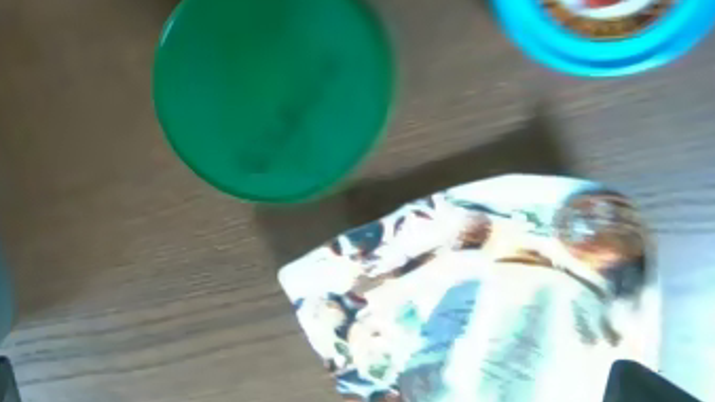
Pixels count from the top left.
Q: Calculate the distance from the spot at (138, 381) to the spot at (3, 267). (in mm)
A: 81
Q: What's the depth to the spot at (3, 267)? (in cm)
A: 30.4
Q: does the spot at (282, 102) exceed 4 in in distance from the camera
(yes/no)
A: yes
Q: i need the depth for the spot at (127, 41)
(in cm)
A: 26.8
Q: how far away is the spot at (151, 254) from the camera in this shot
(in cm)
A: 29.6
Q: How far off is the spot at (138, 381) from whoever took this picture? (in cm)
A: 31.6
